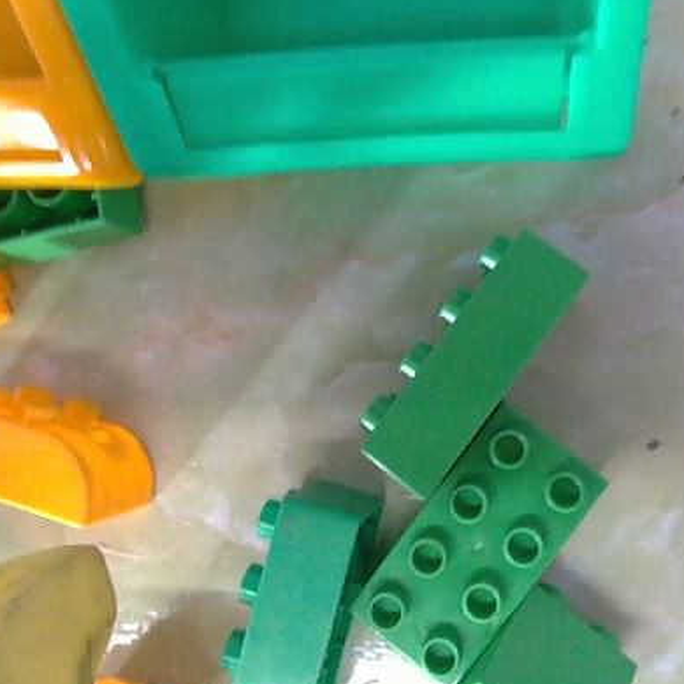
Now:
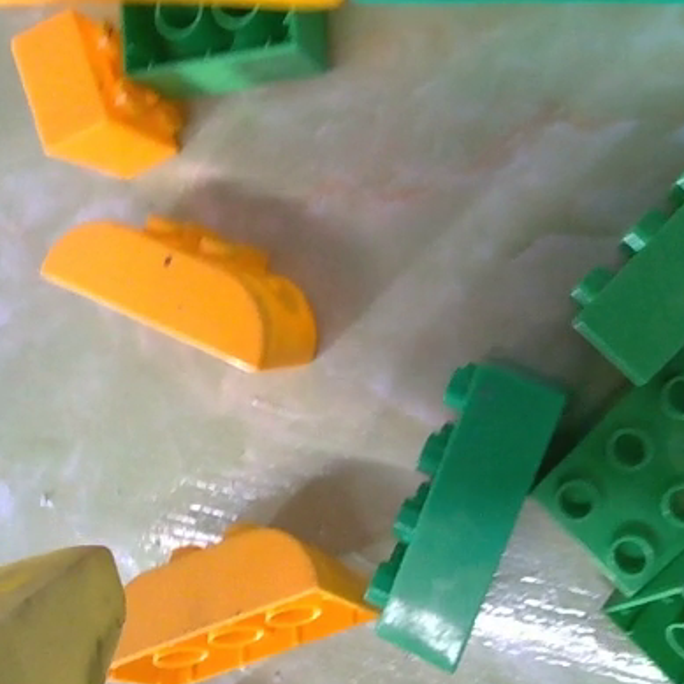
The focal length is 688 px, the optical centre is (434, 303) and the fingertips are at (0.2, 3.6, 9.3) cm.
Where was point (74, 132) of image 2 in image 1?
out of view
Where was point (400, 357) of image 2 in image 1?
[232, 488]
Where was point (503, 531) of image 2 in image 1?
[318, 651]
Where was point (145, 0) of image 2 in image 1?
out of view
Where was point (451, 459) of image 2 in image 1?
[264, 590]
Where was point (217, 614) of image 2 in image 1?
out of view
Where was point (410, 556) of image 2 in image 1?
out of view
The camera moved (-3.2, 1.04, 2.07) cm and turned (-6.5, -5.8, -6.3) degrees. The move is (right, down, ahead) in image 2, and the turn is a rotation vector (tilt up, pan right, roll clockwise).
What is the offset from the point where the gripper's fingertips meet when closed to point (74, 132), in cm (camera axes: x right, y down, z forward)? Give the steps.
Match in image 1: out of view, so can't triangulate
Depth ≈ 16.6 cm
Right of the camera = (x - centre x) · depth / focal length = (74 - 434) · 16.6 / 688 = -8.7 cm
Down from the camera = (y - centre y) · depth / focal length = (132 - 303) · 16.6 / 688 = -4.1 cm
From the fingertips = (right, down, depth) - fingertips = (-8.7, -4.1, 16.6) - (0.2, 3.6, 9.3) = (-8.9, -7.7, 7.3) cm
Is that point where the fingertips would close? no
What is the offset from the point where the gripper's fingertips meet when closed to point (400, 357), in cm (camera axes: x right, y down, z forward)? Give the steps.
Match in image 1: (232, 488)
Lens distortion: small
With the camera's turn undone = (232, 488) rotated by (6.5, 5.8, 6.3) degrees = (295, 385)
Disparity in x = 295 - 400 = -105 px
Pixels from centre = 295 - 434 = -139 px
Depth = (focal length · move right - pixels from centre · move ahead) / disparity = (688 · (-3.2) - (-139) · 2.07) / (-105) = (-2201.6 - (-287.73)) / (-105) = -1913.87 / (-105) = 18.2 cm
Right of the camera = (x - centre x) · depth / focal length = (400 - 434) · 18.2 / 688 = -0.9 cm
Down from the camera = (y - centre y) · depth / focal length = (357 - 303) · 18.2 / 688 = 1.4 cm
From the fingertips = (right, down, depth) - fingertips = (-0.9, 1.4, 18.2) - (0.2, 3.6, 9.3) = (-1.1, -2.2, 8.9) cm
Is that point where the fingertips would close? no
